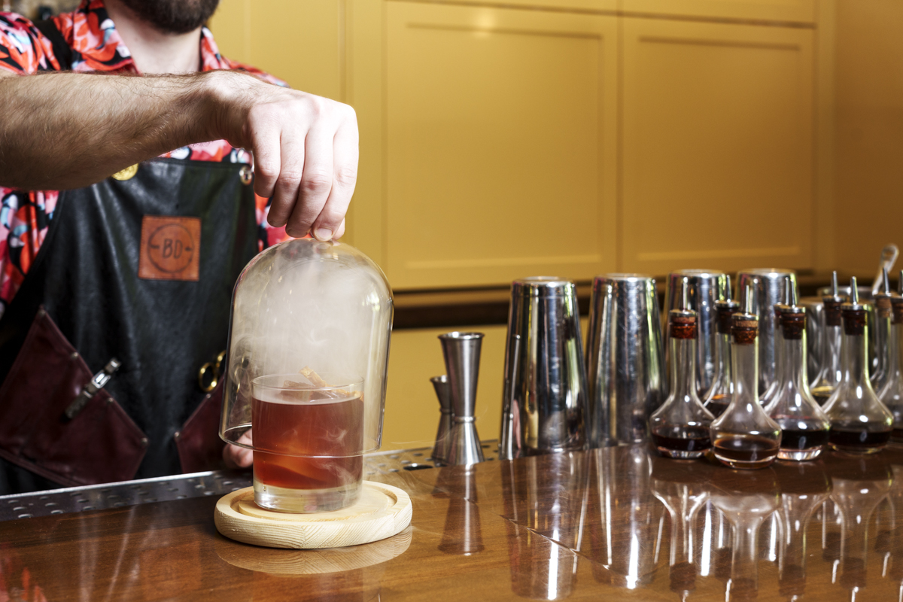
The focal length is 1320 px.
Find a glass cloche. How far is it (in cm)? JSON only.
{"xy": [306, 371], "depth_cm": 104.7}
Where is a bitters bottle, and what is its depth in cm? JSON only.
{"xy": [744, 408], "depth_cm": 119.7}
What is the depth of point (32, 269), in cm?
147.0
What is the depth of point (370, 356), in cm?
108.1
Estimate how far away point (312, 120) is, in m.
1.02
